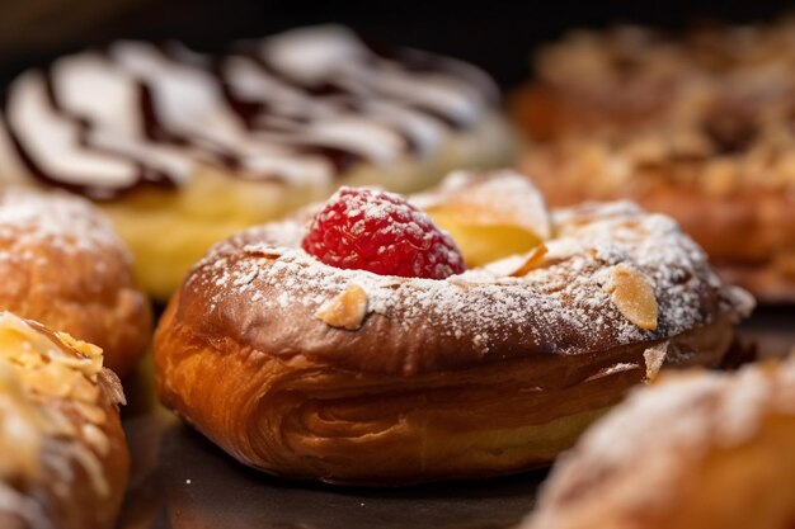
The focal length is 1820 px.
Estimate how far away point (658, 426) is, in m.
0.206
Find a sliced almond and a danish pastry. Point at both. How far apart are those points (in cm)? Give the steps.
Sliced almond: pixel (633, 296), depth ≈ 27.5 cm
Danish pastry: pixel (433, 330), depth ≈ 26.1 cm
Offset across the image ≈ 3.1 cm
Depth offset = 27.5 - 26.1 = 1.4 cm
Distance = √(offset across the image² + depth offset²) = √(3.1² + 1.4²) = 3.4 cm
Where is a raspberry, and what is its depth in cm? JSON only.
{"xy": [381, 237], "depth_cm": 27.2}
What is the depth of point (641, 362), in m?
0.273
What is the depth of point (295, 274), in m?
0.272
